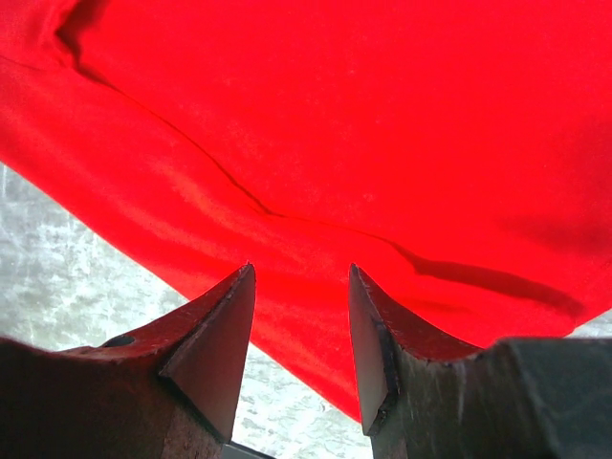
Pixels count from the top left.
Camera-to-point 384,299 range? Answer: 10.5 centimetres
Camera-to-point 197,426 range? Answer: 7.9 centimetres
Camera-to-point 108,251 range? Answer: 31.3 centimetres
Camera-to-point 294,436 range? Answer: 30.8 centimetres
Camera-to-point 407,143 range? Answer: 20.9 centimetres
